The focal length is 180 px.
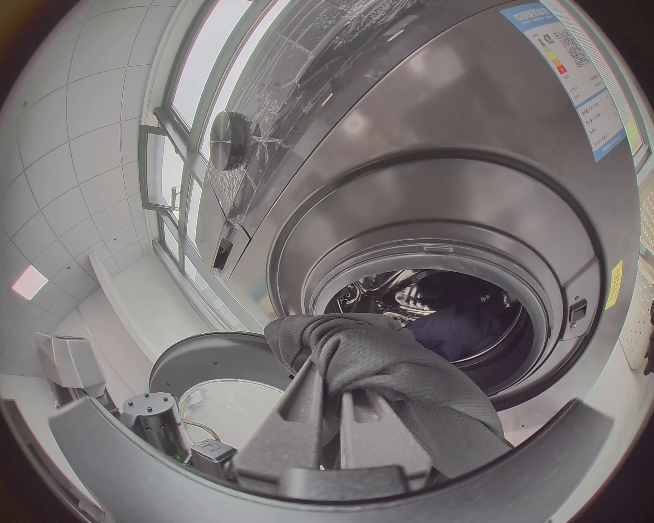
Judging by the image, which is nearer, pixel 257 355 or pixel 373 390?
pixel 373 390

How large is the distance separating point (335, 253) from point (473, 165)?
0.442 ft

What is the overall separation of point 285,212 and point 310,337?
117 mm

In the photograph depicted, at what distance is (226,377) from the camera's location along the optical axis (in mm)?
254

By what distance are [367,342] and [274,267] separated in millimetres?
179

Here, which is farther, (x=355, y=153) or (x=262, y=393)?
(x=262, y=393)

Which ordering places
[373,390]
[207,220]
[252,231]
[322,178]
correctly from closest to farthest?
1. [373,390]
2. [322,178]
3. [252,231]
4. [207,220]

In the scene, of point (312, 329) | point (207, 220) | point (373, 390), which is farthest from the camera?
point (207, 220)

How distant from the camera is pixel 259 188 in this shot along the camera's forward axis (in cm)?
15.7

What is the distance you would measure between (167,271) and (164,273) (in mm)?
71

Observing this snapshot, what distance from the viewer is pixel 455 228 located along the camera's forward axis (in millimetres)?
109

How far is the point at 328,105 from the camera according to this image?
0.094 meters

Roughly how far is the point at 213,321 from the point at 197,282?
85.2cm

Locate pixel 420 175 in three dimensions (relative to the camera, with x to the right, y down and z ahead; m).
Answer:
(0.060, -0.055, 0.100)

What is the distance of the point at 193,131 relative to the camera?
1068 millimetres

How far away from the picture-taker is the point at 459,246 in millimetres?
111

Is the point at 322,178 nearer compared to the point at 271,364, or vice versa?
the point at 322,178

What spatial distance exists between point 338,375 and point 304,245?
0.458 feet

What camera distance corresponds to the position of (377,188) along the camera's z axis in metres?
0.119

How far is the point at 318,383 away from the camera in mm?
64

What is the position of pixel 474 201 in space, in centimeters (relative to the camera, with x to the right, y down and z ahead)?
(9.6, -3.9, 9.2)

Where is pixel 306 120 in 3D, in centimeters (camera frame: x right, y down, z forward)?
(-1.5, -10.0, 10.4)

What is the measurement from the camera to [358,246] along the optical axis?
0.158m
